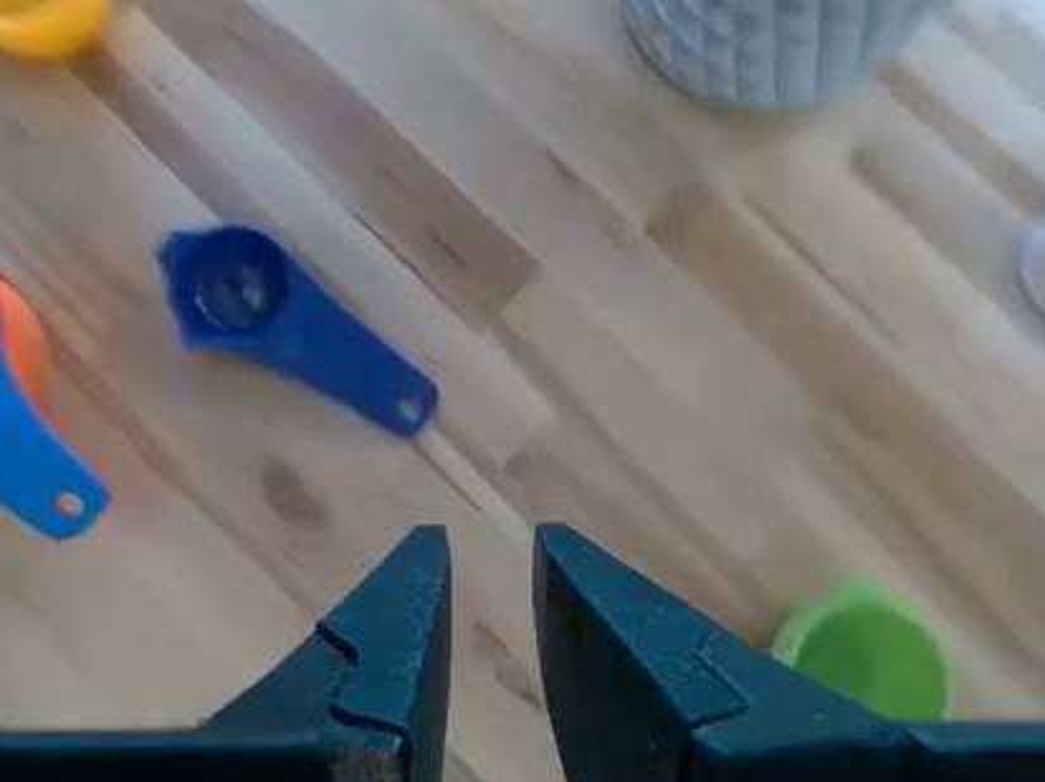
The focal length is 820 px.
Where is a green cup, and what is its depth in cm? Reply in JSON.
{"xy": [864, 656], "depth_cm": 34.7}
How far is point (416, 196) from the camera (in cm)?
37.8
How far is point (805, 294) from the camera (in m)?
0.373
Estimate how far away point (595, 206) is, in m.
0.378
